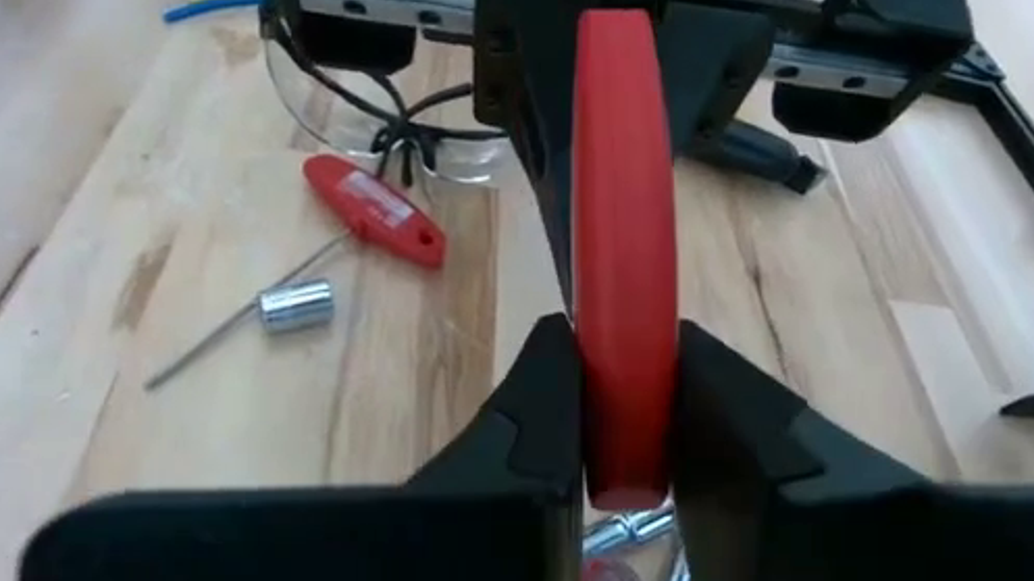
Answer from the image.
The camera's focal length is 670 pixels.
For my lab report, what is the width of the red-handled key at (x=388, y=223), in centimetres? about 2.6 centimetres
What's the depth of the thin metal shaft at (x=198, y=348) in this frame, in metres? about 0.246 metres
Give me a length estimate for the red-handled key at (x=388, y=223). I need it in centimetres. about 7.8 centimetres
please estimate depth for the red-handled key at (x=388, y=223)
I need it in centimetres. about 29.6 centimetres
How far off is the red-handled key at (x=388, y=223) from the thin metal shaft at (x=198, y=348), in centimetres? about 8.9 centimetres
